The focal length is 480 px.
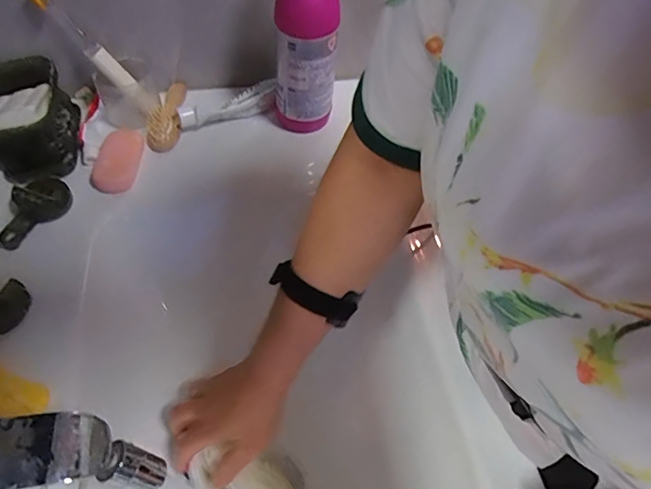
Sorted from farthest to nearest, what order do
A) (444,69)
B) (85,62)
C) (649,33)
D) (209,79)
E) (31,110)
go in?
(209,79), (85,62), (31,110), (444,69), (649,33)

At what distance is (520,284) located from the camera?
0.674 feet

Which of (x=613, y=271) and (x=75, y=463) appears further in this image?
(x=75, y=463)

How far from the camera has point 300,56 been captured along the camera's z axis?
531 millimetres

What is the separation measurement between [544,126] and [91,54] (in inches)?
21.76

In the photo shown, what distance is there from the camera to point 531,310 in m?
0.205

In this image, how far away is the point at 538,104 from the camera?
0.183 meters

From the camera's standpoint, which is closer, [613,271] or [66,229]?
[613,271]

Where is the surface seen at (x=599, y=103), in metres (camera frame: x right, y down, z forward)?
(0.096, -0.050, 0.172)

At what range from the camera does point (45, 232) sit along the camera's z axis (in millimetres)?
513

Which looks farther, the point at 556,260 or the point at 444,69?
the point at 444,69

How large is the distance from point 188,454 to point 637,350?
0.419m

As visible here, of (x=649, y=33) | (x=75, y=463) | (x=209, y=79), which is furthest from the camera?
(x=209, y=79)

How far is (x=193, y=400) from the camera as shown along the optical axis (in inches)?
18.87

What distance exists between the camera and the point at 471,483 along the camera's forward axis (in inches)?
17.77

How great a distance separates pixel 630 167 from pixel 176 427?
0.461m

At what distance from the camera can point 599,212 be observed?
0.174 metres

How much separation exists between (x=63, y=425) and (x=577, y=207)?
30.1 cm

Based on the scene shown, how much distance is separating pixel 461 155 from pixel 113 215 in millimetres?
444

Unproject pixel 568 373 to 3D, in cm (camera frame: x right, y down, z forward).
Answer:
(9.6, 5.1, 19.3)

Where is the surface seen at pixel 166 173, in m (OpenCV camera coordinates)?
(-0.198, -0.088, 0.583)

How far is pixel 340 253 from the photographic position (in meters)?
0.391
